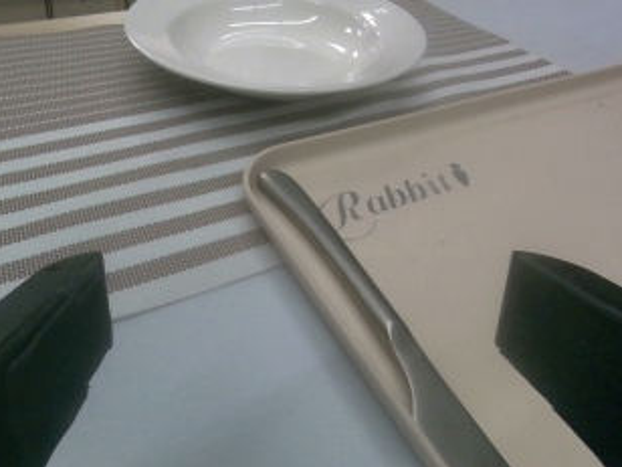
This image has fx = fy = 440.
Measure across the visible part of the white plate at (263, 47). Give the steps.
Physical size ≈ 18.5 cm
Edge pixels: (140, 49), (423, 49)
Size in pixels = 423 − 140 = 283 px
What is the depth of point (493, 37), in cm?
40.1
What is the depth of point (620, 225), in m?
0.23
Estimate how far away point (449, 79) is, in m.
0.34
